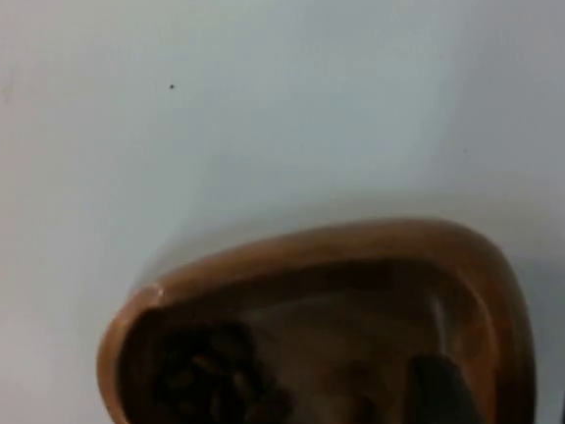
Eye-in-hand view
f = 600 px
Taking depth into account, the spot at <555, 23> and the spot at <0, 113> are 0.147 m apart.
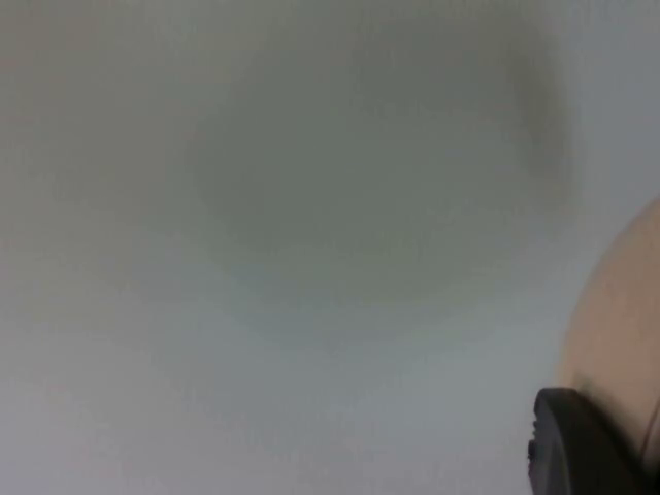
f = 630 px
Taking depth into account, the spot at <419, 211> and the spot at <624, 151> are 0.093 m apart.
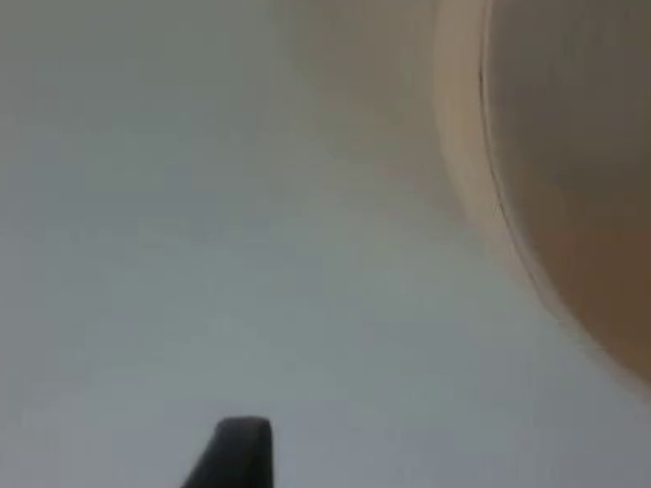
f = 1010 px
Taking depth into account, the spot at <648, 56> and the spot at <595, 268> are 0.060 m apart.
